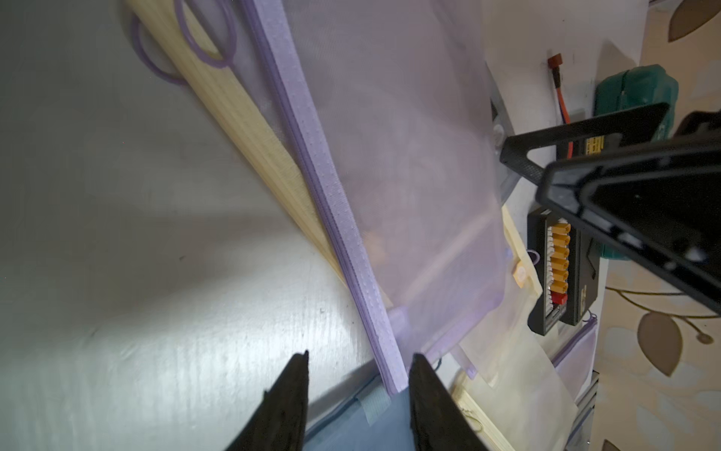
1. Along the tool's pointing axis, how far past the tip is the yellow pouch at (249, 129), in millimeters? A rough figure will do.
58
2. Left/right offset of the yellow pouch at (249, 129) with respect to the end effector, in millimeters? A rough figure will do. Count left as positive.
50
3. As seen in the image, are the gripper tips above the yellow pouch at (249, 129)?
no
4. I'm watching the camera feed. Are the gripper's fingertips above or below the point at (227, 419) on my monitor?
above
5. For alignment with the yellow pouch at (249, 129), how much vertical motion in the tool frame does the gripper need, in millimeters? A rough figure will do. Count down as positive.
-73
